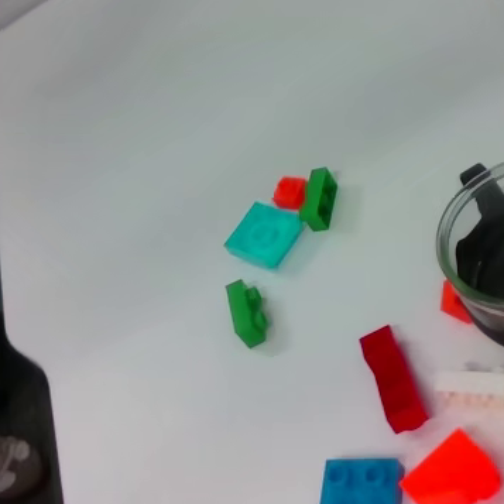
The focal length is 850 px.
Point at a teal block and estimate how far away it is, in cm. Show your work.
Pixel: (268, 230)
Edge pixels: (247, 260), (282, 211)
Span in pixels = sqrt((282 - 247)^2 + (260 - 211)^2) = 60 px
Real span: about 3.2 cm
Distance from the camera = focal length * real span / span in pixels = 850 * 3.2 / 60 = 45.3 cm
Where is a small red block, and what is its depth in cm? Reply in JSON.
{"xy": [291, 188], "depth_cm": 45.6}
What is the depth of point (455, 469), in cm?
31.6
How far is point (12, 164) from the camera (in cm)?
63.1
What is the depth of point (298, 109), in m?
0.52
